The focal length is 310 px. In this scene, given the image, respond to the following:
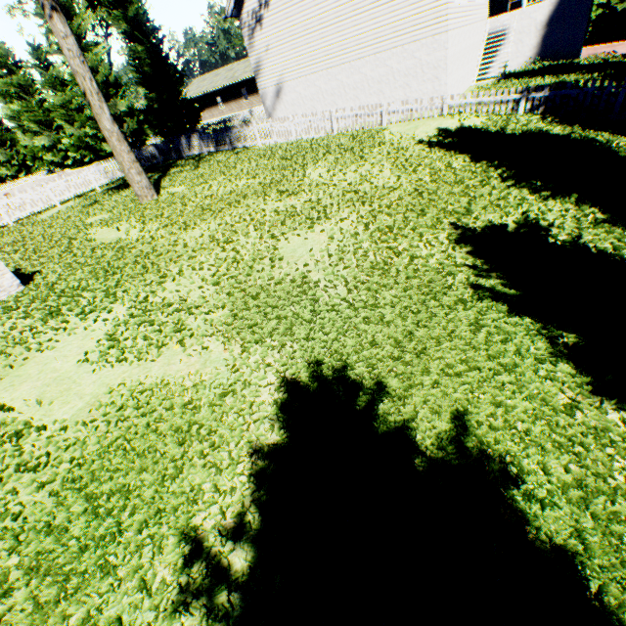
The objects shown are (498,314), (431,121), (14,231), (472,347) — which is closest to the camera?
(472,347)

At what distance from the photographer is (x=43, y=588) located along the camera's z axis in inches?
108

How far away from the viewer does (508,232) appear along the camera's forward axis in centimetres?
603

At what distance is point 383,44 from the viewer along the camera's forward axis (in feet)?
45.6

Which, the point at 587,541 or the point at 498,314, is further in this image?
the point at 498,314

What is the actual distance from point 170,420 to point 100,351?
223 cm

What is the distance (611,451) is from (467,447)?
133cm

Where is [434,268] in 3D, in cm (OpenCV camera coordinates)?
(210, -77, 540)

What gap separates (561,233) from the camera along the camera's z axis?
227 inches

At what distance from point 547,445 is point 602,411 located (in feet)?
2.60

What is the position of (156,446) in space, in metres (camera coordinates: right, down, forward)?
(-1.80, 1.54, 3.62)

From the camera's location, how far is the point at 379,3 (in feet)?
43.1

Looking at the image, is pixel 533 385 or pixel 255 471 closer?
pixel 255 471

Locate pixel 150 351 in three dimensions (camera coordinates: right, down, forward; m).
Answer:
(-2.59, 0.61, 4.98)

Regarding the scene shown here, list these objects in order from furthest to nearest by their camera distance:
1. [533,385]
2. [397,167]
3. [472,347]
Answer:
1. [397,167]
2. [472,347]
3. [533,385]

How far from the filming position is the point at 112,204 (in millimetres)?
14648

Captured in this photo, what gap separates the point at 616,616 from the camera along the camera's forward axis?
7.07 feet

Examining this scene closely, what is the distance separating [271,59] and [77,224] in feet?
42.3

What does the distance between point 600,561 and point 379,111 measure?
624 inches

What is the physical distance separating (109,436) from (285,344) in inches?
97.2

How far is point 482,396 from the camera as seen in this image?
11.8 ft

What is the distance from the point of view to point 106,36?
41.2 metres

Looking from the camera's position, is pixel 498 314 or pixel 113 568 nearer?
pixel 113 568
